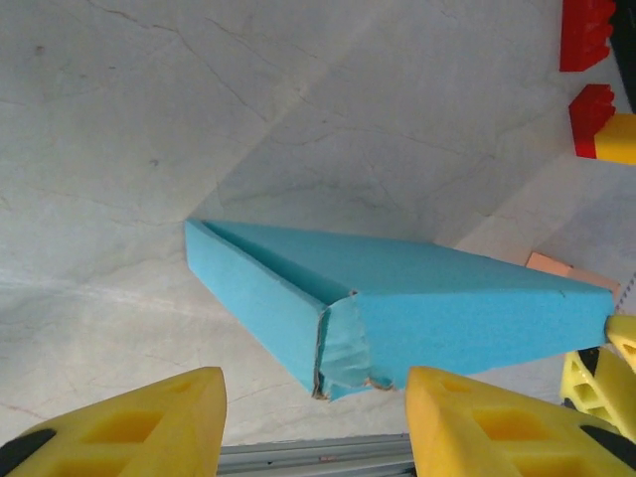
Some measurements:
What's the fingertip-to-target distance if the target is the box at 437,303?
Options: 52 mm | 35 mm | 79 mm
Answer: 52 mm
